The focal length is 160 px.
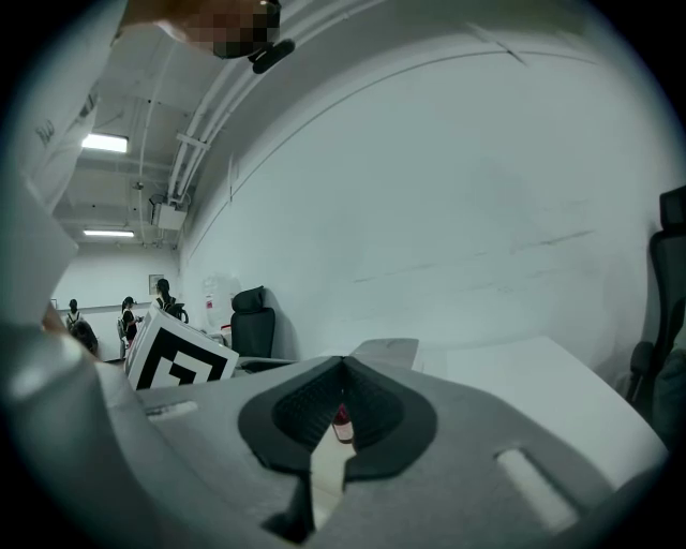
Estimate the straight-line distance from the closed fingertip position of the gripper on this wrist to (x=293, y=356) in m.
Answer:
0.994

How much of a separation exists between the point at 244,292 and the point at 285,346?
481 millimetres

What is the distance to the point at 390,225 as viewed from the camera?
613 mm

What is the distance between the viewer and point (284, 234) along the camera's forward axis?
924 millimetres

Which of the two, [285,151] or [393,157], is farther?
[285,151]

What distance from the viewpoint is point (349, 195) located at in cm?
70.0

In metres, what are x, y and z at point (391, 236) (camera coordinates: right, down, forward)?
(0.187, -0.152, 0.613)

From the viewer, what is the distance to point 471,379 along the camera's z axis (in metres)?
0.450

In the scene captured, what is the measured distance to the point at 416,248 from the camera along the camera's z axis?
566mm

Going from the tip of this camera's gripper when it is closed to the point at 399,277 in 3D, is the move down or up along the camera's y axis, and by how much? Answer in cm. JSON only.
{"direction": "up", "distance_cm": 4.4}

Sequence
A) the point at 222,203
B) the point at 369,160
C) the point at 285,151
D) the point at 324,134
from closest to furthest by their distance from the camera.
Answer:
the point at 369,160 < the point at 324,134 < the point at 285,151 < the point at 222,203

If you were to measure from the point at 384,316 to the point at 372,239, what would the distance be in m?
0.321

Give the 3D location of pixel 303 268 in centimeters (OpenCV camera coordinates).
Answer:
(-21.6, -3.4, 84.9)

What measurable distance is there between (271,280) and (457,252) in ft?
3.299

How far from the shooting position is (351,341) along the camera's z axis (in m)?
0.716

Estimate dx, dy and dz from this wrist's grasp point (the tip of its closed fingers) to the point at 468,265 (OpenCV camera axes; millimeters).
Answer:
(434, -86, 367)

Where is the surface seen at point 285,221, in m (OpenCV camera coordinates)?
(-0.354, -0.323, 0.918)

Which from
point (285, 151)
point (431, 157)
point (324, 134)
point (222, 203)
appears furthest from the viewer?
point (222, 203)

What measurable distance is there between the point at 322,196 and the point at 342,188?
123mm

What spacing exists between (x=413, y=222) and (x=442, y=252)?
0.155 m

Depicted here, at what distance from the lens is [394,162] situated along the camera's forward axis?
58.7 centimetres

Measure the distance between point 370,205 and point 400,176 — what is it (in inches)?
6.83

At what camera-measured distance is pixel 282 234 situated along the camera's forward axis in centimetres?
93.3

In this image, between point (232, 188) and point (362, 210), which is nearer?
point (362, 210)

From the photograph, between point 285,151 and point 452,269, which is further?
point 285,151

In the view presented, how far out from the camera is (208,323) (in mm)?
1125

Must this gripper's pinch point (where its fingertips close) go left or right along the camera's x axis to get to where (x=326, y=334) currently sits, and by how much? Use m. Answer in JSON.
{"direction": "left", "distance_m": 0.083}
